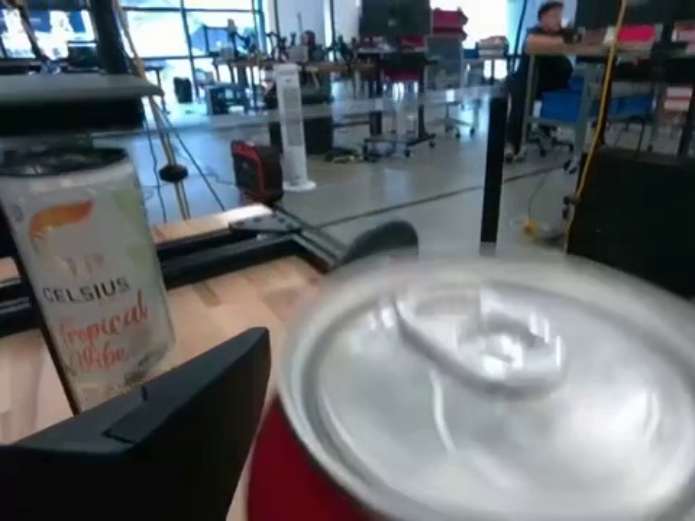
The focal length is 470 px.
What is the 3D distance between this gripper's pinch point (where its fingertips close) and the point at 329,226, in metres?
2.878

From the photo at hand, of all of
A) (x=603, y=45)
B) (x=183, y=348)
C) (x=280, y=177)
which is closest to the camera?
(x=183, y=348)

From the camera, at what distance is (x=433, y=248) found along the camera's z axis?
2608 millimetres

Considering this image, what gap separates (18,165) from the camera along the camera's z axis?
0.706 feet

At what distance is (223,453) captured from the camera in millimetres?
86

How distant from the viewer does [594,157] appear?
2.042 meters

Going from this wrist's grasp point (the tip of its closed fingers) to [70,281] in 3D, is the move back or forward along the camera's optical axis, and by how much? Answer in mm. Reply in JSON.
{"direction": "forward", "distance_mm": 118}

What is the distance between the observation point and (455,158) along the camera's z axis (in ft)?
14.422

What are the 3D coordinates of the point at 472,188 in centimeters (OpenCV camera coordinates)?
(95.7, -54.4, 353.8)

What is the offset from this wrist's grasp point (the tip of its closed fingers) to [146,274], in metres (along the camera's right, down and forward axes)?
(-0.121, -0.012, 0.141)

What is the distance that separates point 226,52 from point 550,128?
10.406 ft

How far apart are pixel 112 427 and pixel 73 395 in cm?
22.9

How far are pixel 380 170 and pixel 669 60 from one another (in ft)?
7.768

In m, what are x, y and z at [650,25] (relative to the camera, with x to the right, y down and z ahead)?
(1.483, -1.151, 2.184)

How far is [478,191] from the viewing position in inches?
136.49

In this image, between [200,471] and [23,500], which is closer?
[23,500]

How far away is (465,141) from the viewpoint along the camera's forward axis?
16.265 ft

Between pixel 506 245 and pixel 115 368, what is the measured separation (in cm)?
255.1

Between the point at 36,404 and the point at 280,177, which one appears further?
the point at 280,177

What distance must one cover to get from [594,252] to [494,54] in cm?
287.4

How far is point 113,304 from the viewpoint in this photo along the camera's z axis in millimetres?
238

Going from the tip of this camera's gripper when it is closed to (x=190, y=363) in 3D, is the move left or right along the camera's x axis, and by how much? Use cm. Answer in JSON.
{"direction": "left", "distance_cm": 4.7}

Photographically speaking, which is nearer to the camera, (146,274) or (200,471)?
(200,471)

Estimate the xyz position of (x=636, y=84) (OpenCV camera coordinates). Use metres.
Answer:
(1.596, -0.972, 2.479)

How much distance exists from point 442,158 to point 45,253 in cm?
443.0

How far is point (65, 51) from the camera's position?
339.1cm

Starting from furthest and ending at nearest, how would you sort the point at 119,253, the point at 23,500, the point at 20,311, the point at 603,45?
the point at 603,45 > the point at 20,311 > the point at 119,253 > the point at 23,500
